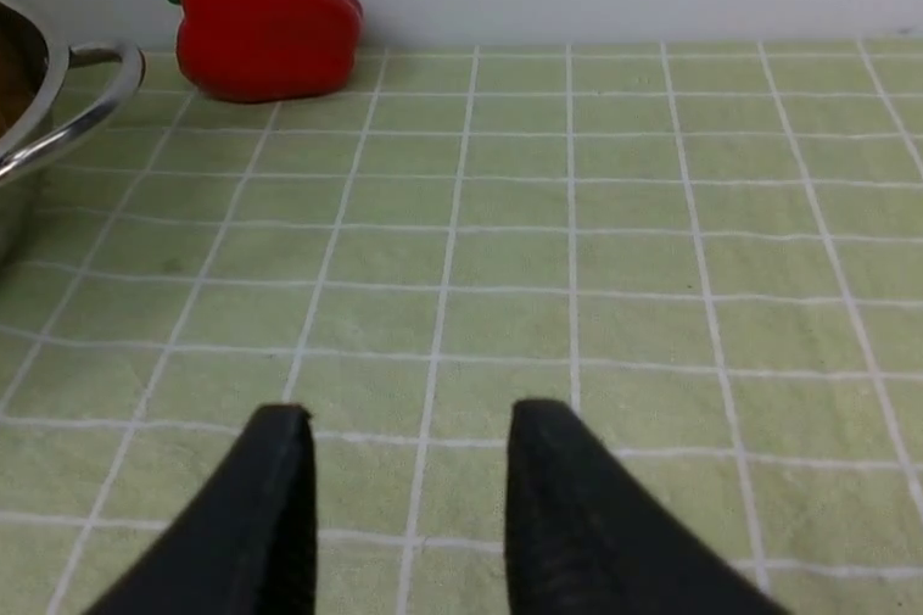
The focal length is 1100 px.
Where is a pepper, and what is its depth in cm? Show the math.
Location: (274, 20)
Endpoints: (180, 24), (361, 24)
Size in the image = 361 - 180 = 181 px
True size ≈ 7.7 cm
Distance = focal length × true size / size in the image = 1100 × 7.7 / 181 = 46.8 cm
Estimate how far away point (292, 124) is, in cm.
45.8
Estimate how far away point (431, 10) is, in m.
0.512
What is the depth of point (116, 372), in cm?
33.2
